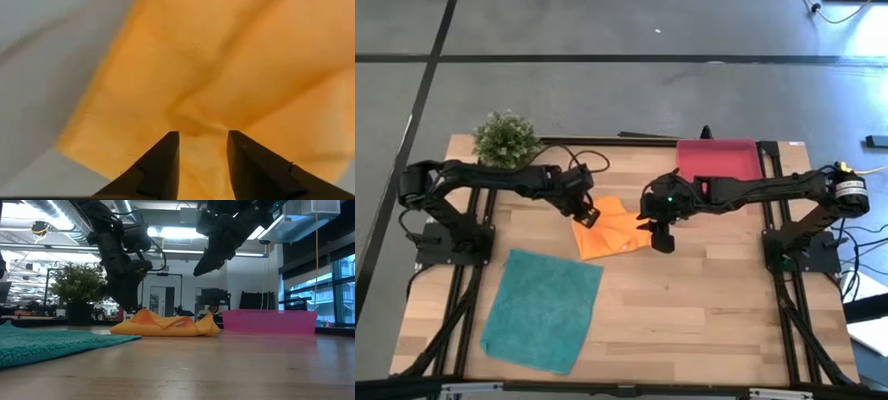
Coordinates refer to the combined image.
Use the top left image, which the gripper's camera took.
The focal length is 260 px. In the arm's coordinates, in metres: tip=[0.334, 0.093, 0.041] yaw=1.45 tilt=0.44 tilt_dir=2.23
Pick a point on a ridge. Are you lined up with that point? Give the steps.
Ridge: pixel (200, 126)
Where the gripper would land: (173, 130)
Gap right in the picture ≈ 0.016 m
Gap up in the picture ≈ 0.002 m
Picture right, in the arm's axes = (cos(yaw), sin(yaw)) = (cos(1.45), sin(1.45)) = (0.121, 0.993)
Picture up, in the arm's axes = (-sin(yaw), cos(yaw)) = (-0.993, 0.121)
Move = gap right × picture right + gap up × picture up = 0.016 × (0.121, 0.993) + 0.002 × (-0.993, 0.121) = (0.000, 0.016) m
Goal = tip + move = (0.334, 0.093) + (0.000, 0.016) = (0.334, 0.109) m
Distance to move = √(0.000² + 0.016²) = 0.016 m
Lined up (within 0.02 m)? 0.016 < 0.02, so yes
